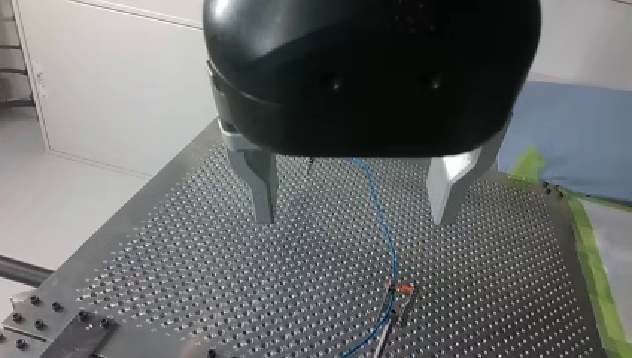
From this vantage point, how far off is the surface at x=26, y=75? ~205 cm
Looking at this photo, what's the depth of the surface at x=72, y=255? ~65 cm
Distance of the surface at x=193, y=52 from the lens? ~157 cm
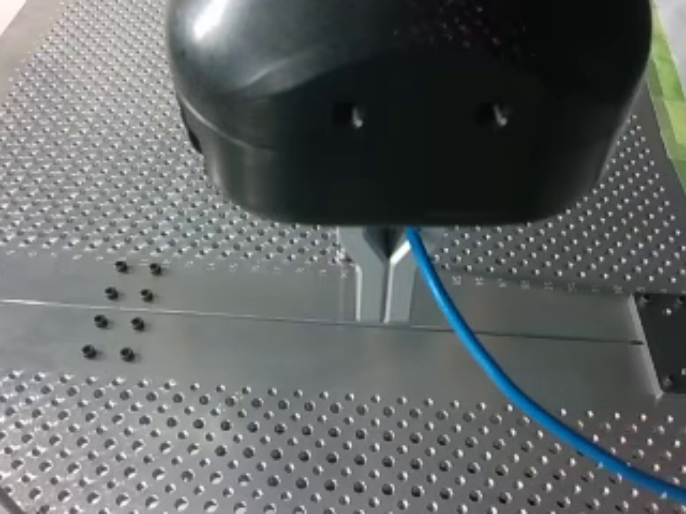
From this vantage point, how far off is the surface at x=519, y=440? ~48 cm
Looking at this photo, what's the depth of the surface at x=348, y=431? ~48 cm
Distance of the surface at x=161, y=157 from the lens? ~68 cm
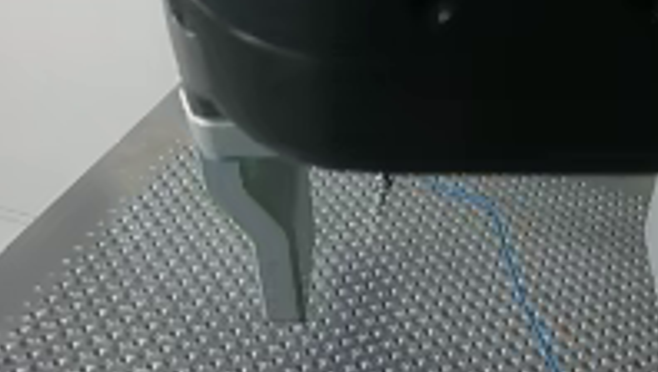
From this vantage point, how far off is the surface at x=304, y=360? ~75 cm
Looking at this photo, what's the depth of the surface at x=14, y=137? ~191 cm
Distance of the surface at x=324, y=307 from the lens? ~81 cm
